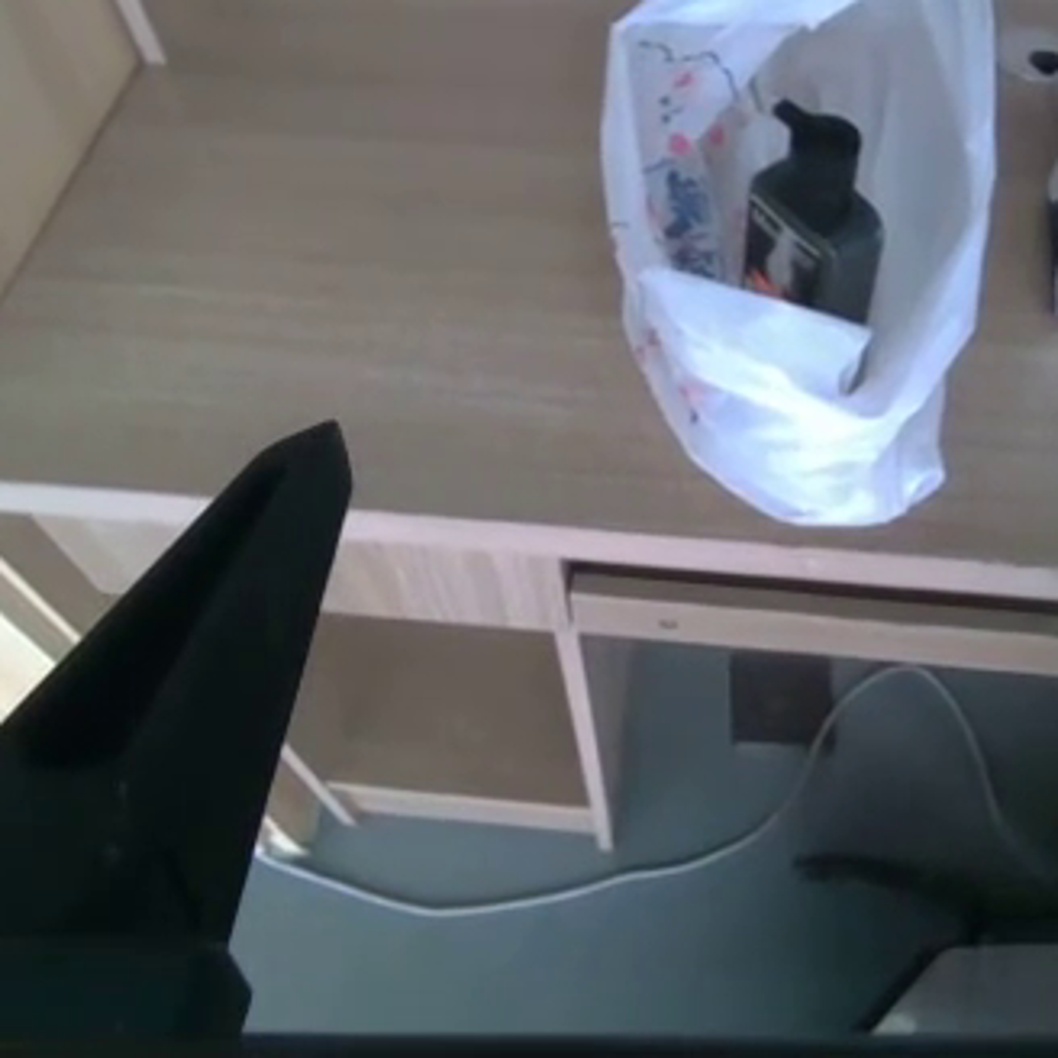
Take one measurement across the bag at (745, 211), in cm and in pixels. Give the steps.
Real size ≈ 17.9 cm
Opposite edges: (608, 211), (988, 211)
Apparent size = 988 − 608 = 380 px
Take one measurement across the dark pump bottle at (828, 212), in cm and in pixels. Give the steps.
Real size ≈ 5.9 cm
Opposite edges: (753, 196), (879, 224)
Apparent size = √((879 − 753)² + (224 − 196)²) = 129 px
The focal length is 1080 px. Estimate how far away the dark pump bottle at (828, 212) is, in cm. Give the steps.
Distance = focal length × real size ÷ apparent size = 1080 × 5.9 ÷ 129 = 49.4 cm
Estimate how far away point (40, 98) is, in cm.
61.6
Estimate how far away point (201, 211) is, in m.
0.637
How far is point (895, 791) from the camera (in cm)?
116.7
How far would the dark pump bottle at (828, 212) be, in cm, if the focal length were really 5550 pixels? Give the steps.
Distance = focal length × real size ÷ apparent size = 5550 × 5.9 ÷ 129 = 253.8 cm
